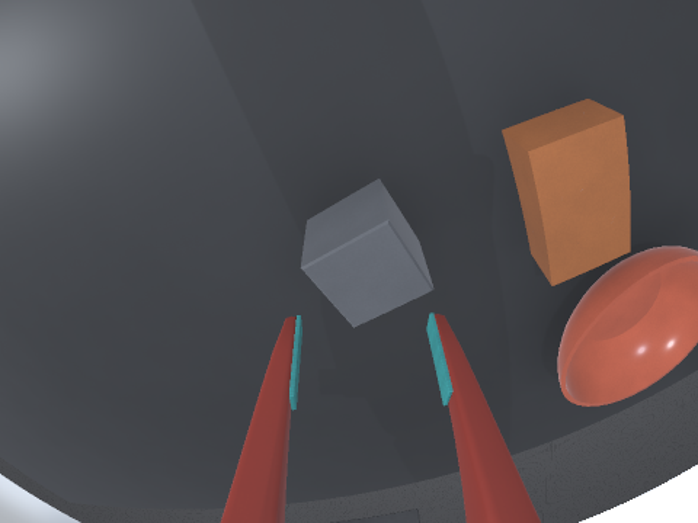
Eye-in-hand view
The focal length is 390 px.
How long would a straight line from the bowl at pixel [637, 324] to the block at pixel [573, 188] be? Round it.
15 cm
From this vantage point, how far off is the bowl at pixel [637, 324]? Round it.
21 cm
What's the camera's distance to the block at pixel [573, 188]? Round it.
13 cm
